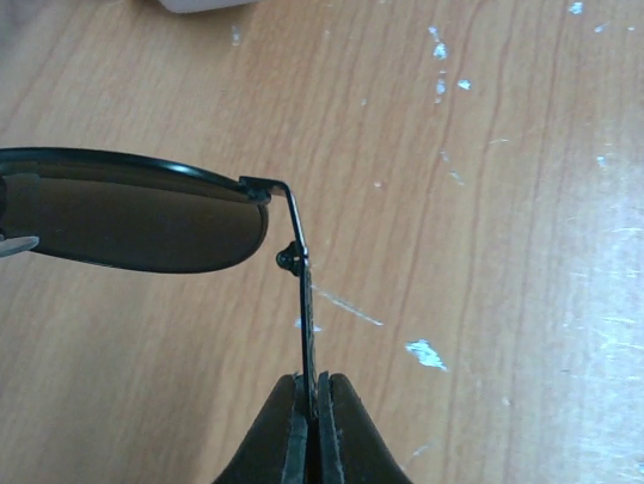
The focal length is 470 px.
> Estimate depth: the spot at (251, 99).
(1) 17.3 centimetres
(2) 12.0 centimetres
1
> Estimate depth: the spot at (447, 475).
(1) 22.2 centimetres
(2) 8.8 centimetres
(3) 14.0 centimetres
3
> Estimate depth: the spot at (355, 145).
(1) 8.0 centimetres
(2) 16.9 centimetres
2
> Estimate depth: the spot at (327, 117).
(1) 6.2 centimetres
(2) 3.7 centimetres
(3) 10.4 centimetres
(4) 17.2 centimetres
4
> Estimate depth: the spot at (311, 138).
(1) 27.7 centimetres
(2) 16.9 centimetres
2
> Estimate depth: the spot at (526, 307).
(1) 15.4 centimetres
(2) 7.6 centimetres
1
